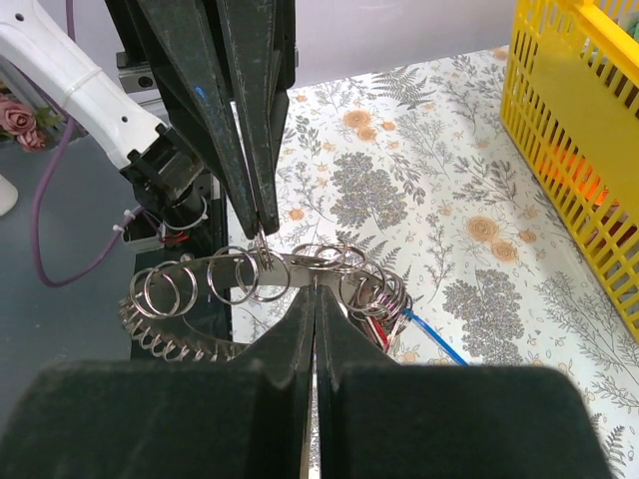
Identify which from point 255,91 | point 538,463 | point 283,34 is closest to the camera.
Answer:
point 538,463

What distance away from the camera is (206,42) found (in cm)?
12.2

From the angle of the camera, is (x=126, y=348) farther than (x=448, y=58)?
No

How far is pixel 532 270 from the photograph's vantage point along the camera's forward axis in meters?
0.469

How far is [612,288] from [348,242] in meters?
0.301

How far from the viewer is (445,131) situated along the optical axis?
61.4 cm

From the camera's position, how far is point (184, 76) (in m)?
0.123

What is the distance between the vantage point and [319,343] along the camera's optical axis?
0.296 feet

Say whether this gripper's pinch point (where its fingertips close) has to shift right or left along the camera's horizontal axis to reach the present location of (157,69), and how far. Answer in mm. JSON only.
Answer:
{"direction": "left", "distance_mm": 64}

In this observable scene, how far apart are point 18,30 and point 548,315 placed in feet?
2.009

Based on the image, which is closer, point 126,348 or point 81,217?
point 126,348

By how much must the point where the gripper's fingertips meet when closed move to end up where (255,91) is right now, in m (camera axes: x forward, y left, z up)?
(-0.022, 0.020, 0.069)

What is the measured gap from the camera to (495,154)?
577 millimetres

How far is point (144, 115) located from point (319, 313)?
16.46 inches

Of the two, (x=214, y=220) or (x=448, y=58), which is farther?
(x=448, y=58)

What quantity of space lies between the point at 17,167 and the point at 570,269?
889 mm

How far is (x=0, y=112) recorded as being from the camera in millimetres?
659

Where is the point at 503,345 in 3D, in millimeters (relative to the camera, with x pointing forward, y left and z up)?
(425, -201, -111)

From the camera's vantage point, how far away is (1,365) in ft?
1.598

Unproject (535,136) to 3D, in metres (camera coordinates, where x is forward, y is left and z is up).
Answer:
(0.506, -0.281, 0.140)

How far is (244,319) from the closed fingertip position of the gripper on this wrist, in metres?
0.350

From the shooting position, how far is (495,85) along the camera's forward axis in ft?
2.168

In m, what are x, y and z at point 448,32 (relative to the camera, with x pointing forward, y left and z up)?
(0.745, -0.247, 0.405)

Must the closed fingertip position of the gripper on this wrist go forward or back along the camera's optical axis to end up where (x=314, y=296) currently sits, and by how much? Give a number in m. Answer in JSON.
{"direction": "back", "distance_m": 0.020}

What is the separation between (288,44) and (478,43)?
29.62 inches

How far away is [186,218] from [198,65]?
1.430 feet

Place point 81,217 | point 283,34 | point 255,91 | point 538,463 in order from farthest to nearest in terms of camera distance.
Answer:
point 81,217, point 283,34, point 255,91, point 538,463
